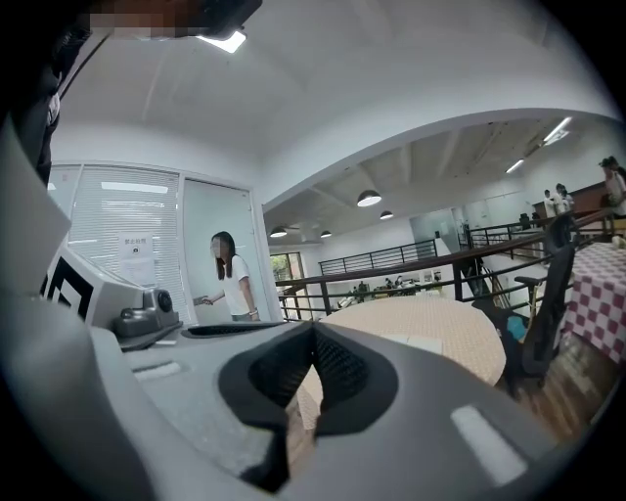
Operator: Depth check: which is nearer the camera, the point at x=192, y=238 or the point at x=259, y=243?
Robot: point at x=192, y=238
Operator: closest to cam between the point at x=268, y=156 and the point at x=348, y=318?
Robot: point at x=348, y=318
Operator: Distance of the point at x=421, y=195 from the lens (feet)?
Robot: 19.4
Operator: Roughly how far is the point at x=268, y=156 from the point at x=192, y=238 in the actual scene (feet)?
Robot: 6.1
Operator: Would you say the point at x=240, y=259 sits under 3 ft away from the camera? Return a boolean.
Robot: False
